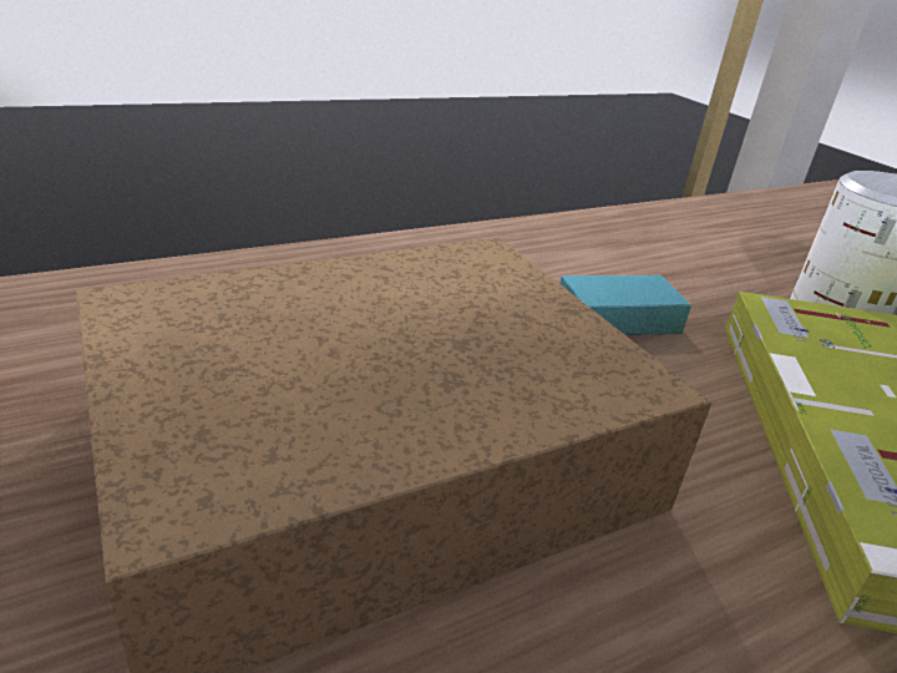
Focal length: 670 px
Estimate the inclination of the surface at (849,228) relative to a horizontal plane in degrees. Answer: 90
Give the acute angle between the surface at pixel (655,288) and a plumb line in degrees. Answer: 90
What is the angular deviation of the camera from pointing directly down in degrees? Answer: 58
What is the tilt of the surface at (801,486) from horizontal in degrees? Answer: 90
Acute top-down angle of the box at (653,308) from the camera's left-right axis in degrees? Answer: 11
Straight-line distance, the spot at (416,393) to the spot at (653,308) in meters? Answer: 0.246
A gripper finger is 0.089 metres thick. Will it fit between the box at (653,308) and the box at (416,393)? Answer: No.
